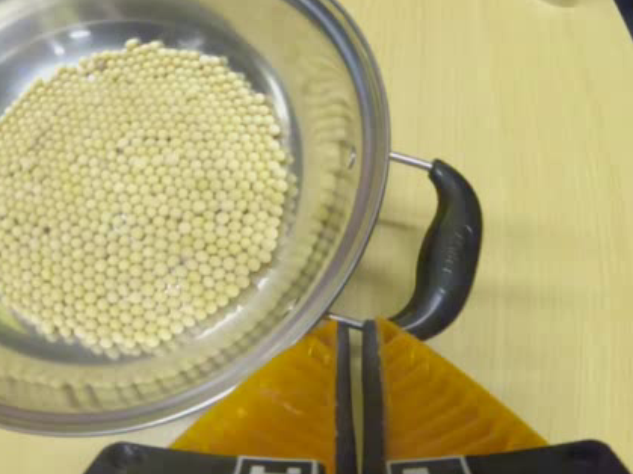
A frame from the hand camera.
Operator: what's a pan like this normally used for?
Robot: It's normally used for cooking food on a stove.
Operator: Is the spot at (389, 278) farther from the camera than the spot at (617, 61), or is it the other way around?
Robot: The spot at (617, 61) is further away.
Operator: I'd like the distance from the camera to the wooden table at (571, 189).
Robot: Roughly 10.3 inches from the viewpoint.
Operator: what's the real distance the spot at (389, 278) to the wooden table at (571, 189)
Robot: roughly 5.1 inches
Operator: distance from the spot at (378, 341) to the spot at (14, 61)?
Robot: Approximately 10.7 inches.
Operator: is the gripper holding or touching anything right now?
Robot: The orange fingers are right at the pan's side handle, but I can't tell for sure if they're touching it.
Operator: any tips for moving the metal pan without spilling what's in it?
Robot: keep it level and move slowly
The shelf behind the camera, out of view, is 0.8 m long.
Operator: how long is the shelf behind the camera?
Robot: 0.8 m
